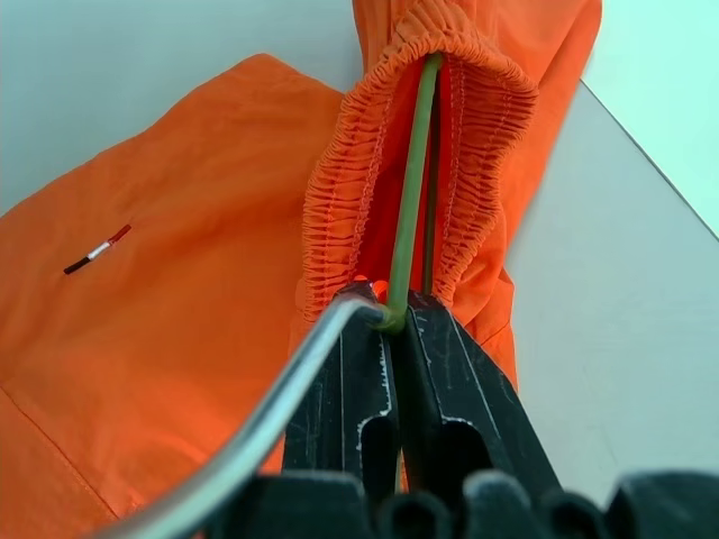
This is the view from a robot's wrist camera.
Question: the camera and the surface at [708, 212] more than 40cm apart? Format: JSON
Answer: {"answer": false}

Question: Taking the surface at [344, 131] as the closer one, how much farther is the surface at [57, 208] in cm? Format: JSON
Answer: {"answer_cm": 12.9}

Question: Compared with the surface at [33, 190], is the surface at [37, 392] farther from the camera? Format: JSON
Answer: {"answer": false}

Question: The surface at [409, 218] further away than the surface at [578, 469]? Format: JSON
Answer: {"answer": false}

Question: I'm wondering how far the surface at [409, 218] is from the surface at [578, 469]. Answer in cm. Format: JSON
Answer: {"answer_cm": 20.0}

